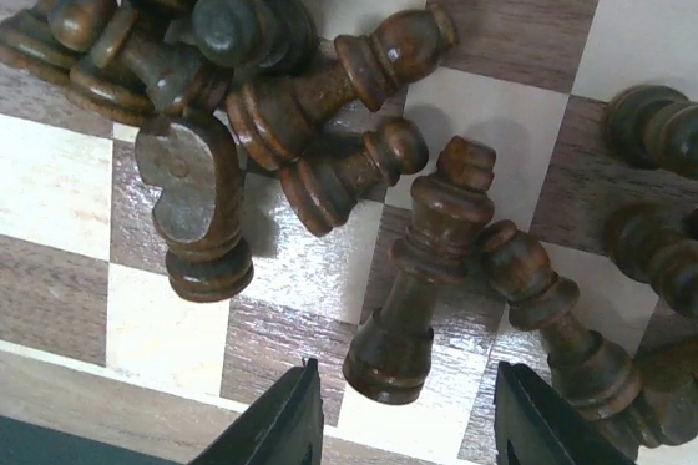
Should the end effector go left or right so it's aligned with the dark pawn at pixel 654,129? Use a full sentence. From the hand's current position, the dark pawn at pixel 654,129 is to the right.
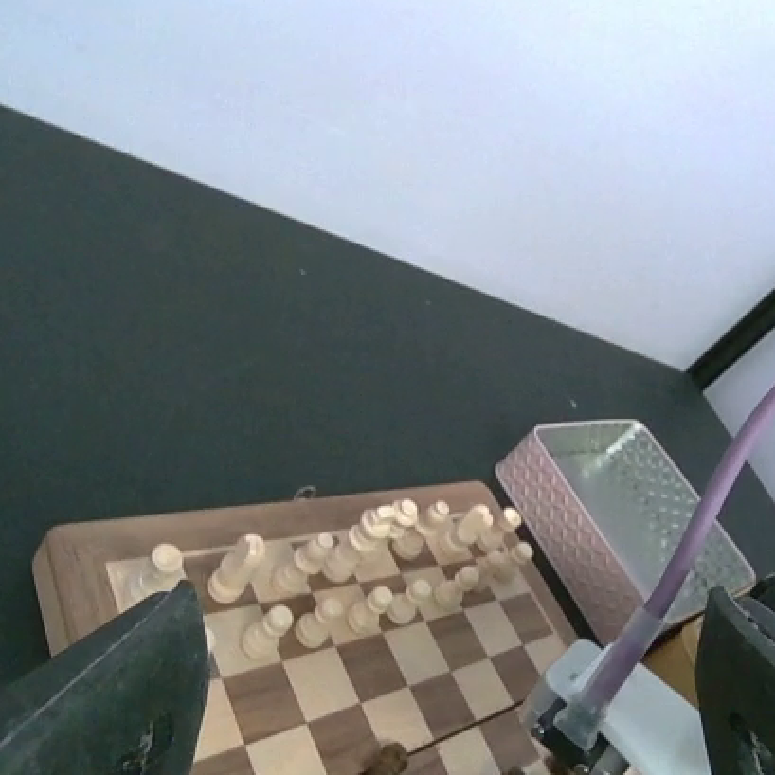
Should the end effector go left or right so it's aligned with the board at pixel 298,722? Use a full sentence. From the hand's current position, the board at pixel 298,722 is to the left.
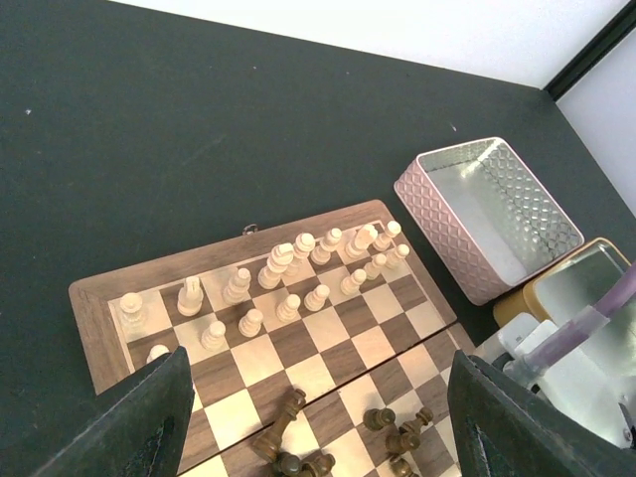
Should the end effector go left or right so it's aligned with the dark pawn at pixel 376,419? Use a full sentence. From the hand's current position, the dark pawn at pixel 376,419 is to the right.
